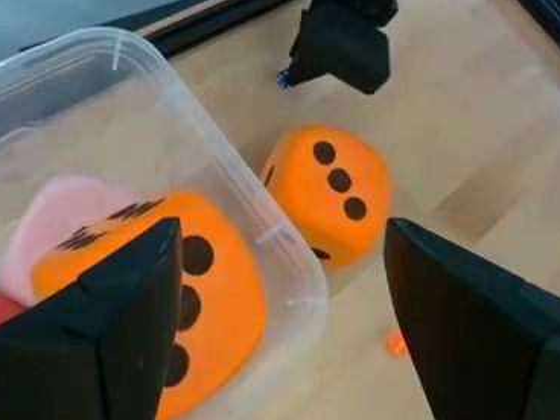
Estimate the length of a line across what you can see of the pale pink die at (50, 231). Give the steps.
Physical size ≈ 7.5 cm
Edges: (0, 283), (101, 181)
Apparent size = √((101 − 0)² + (283 − 181)²) = 144 px
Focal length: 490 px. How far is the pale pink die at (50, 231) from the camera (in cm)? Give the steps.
Distance = focal length × physical size ÷ apparent size = 490 × 7.5 ÷ 144 = 25.5 cm
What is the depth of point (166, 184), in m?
0.377
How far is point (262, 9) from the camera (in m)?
0.473
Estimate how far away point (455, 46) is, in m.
0.531
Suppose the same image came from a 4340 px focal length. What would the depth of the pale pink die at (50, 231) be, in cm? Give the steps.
Distance = focal length × physical size ÷ apparent size = 4340 × 7.5 ÷ 144 = 226.0 cm
